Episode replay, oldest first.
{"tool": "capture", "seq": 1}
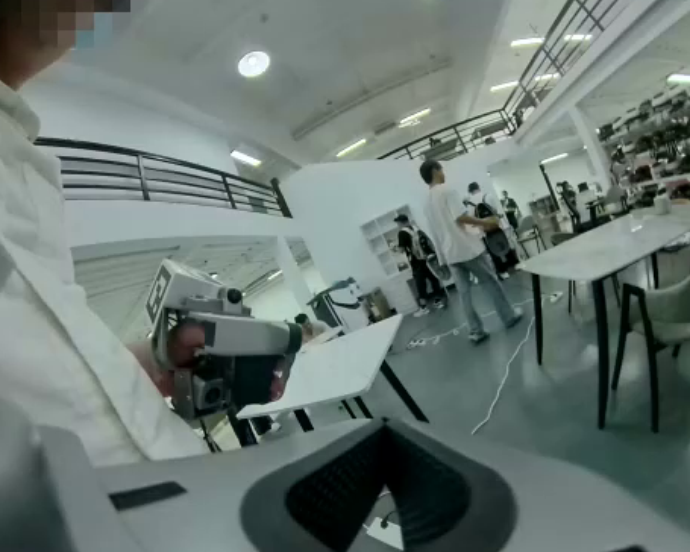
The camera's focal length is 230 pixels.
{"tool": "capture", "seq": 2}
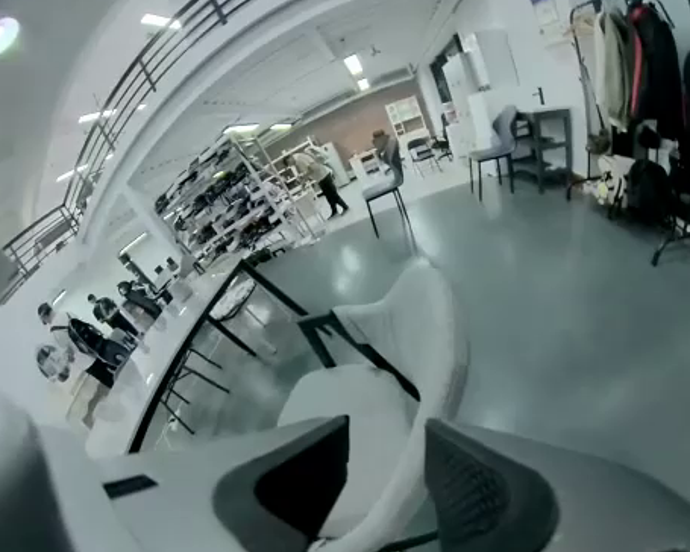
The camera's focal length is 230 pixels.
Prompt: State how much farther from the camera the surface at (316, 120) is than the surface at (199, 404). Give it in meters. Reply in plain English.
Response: Looks like 3.55m.

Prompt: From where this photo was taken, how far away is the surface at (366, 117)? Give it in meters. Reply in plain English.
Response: About 4.71m from the camera.

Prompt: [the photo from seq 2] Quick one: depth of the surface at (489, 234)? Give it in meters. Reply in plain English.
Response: That's 1.44m.

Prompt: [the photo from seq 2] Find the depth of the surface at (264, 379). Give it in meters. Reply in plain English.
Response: Its depth is about 1.37m.

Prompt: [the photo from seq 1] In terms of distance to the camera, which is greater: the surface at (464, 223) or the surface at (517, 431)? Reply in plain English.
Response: I'd go with the surface at (464, 223).

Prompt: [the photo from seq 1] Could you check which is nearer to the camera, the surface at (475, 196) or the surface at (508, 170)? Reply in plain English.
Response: The surface at (475, 196) is closer.

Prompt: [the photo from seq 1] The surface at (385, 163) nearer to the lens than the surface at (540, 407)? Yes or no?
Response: no

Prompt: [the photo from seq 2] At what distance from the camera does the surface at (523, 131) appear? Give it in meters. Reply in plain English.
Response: It's 1.64m away.

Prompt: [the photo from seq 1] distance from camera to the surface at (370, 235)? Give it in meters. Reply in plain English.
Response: Its depth is about 4.21m.

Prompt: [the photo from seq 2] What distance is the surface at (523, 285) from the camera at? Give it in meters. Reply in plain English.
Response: Looks like 0.96m.

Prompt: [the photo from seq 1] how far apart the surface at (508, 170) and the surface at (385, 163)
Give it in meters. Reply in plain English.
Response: roughly 3.77m

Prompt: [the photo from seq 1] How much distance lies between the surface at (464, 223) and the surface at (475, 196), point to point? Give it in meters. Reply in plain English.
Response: Roughly 2.41m.

